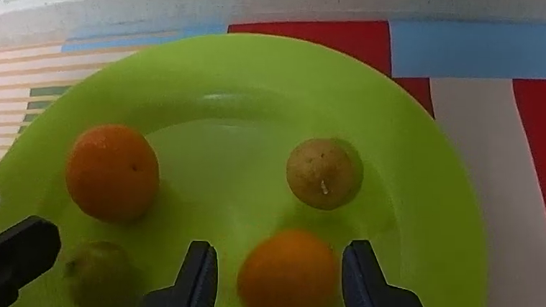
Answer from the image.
Prompt: Before I pick it up, is the yellow fruit at [322, 173] wider than 0.04 metres?
Response: No

Prompt: Where along the depth axis is the green fruit at [102, 280], counting from the camera?
Response: I'd say 0.149 metres.

Prompt: What depth would a depth sensor at the camera report for the yellow fruit at [322, 173]?
Response: It's about 0.162 metres away.

